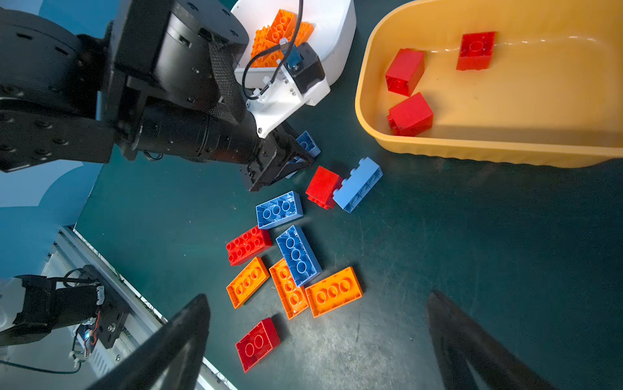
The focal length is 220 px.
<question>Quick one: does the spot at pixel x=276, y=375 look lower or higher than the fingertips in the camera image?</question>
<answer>lower</answer>
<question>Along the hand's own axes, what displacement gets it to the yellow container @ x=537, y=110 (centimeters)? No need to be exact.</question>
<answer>24 cm to the right; 5 cm up; 18 cm forward</answer>
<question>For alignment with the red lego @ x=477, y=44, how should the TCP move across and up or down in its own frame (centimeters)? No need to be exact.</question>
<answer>20 cm to the right; 11 cm up</answer>
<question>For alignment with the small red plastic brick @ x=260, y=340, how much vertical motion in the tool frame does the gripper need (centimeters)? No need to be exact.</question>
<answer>20 cm down</answer>
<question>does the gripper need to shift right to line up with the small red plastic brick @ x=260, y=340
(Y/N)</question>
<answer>N</answer>
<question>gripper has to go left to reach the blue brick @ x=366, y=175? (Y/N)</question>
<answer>N</answer>
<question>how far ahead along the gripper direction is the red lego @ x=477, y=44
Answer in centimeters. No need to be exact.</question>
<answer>approximately 24 cm</answer>
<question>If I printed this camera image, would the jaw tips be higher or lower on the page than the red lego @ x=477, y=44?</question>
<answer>lower</answer>
